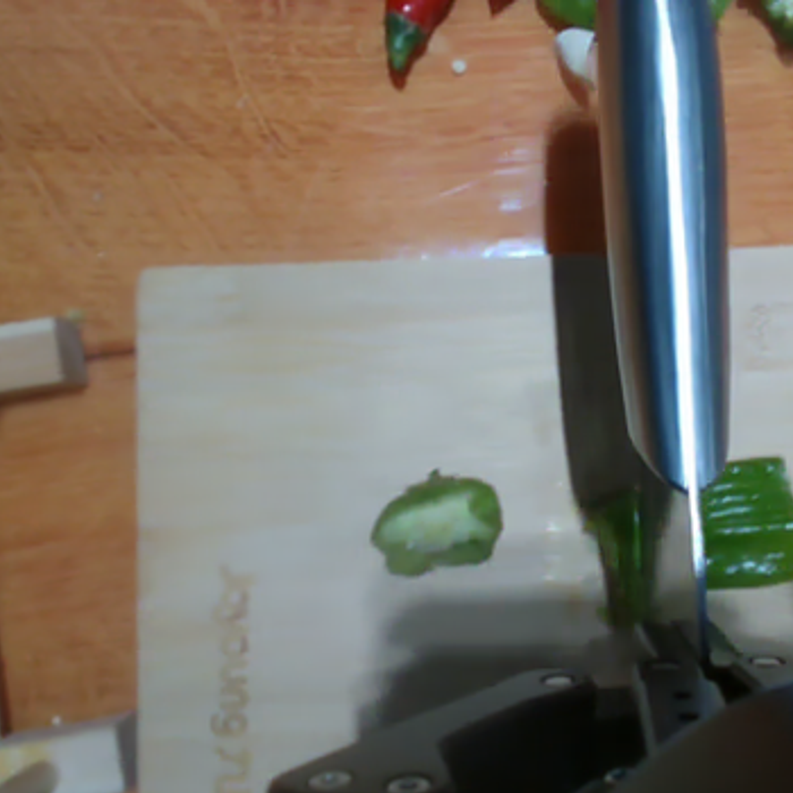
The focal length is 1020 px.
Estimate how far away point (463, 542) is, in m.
0.287
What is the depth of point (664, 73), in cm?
17.5
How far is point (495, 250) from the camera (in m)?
0.311
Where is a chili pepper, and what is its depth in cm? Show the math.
Location: (436, 529)
Endpoints: (373, 534), (500, 508)
Apparent size = √((500 - 373)² + (534 - 508)²) = 130 px
Physical size ≈ 3.6 cm
Distance = focal length × physical size / apparent size = 1020 × 3.6 / 130 = 28.2 cm
